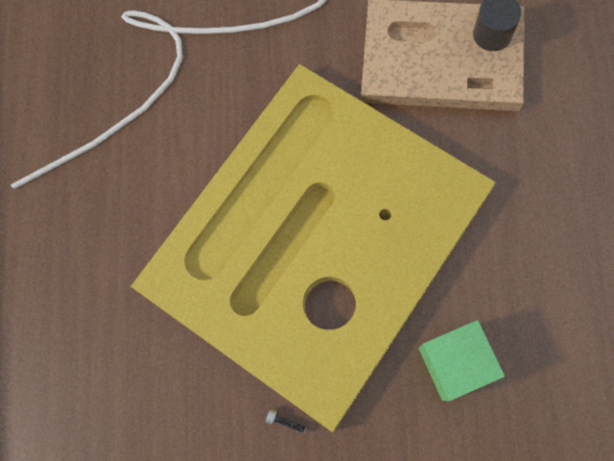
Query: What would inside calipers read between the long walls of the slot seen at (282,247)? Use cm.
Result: 1.6 cm
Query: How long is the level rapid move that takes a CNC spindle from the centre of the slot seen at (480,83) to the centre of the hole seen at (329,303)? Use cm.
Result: 14.7 cm
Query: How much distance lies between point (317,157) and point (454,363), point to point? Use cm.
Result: 12.8 cm
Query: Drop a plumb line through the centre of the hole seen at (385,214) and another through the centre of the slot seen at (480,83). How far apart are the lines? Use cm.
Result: 9.2 cm
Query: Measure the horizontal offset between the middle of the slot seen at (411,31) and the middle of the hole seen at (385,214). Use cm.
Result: 11.0 cm
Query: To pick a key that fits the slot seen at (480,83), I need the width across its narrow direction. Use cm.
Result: 0.7 cm
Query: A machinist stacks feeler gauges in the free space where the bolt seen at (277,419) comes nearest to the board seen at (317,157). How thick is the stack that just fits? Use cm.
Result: 0.6 cm
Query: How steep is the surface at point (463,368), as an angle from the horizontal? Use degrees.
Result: 0 degrees
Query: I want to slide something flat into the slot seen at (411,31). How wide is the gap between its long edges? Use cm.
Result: 1.3 cm
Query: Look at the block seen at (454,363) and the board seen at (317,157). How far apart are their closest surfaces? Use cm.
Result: 1.3 cm
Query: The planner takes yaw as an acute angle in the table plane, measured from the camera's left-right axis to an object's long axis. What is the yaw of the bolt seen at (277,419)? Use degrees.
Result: 22 degrees
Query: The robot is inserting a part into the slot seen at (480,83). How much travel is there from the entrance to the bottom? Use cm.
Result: 0.8 cm
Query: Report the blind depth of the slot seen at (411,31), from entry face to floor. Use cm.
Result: 0.6 cm
